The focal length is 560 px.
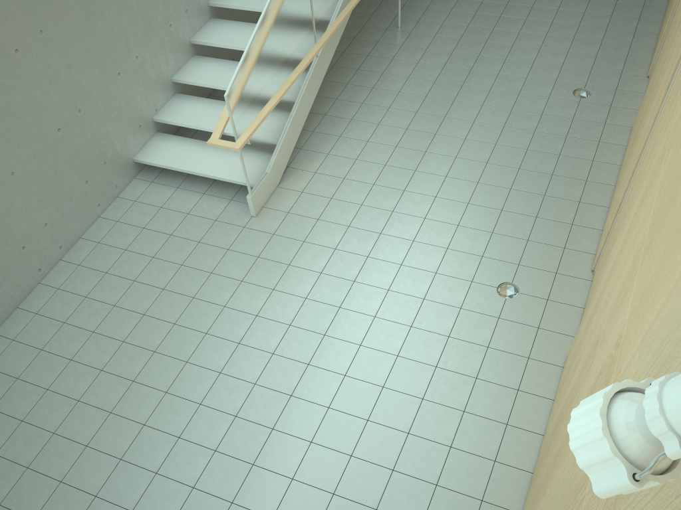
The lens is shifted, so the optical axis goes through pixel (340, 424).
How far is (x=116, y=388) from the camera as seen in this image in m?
4.60

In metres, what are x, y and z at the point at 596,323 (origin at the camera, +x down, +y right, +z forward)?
(-0.53, 1.36, 3.00)

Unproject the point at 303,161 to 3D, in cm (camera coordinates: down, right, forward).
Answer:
(-277, -39, 594)

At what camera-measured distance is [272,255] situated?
5251 mm

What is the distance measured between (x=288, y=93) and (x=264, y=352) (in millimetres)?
2720

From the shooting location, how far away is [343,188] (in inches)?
223

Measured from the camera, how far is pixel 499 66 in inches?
258

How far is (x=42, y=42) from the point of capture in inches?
182

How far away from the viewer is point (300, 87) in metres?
5.63

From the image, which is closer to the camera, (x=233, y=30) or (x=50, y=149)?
(x=50, y=149)

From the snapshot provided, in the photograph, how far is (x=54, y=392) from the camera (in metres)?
4.63

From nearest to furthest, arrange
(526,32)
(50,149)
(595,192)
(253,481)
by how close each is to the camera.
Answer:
(253,481), (50,149), (595,192), (526,32)

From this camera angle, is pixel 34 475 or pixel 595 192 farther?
pixel 595 192

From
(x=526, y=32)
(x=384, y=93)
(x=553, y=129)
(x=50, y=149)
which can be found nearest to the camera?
(x=50, y=149)

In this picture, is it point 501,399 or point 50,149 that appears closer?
point 501,399

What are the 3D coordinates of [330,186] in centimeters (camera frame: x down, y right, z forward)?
(-239, -10, 569)

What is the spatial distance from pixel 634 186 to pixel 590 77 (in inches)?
137

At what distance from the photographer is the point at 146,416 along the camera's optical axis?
4.43 metres

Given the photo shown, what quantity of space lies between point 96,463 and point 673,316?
3.97 metres

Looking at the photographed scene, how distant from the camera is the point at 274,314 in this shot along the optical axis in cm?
487

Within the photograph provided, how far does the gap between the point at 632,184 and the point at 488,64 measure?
3688 millimetres

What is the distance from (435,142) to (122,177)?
10.8ft

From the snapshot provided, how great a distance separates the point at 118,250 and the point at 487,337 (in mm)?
3592
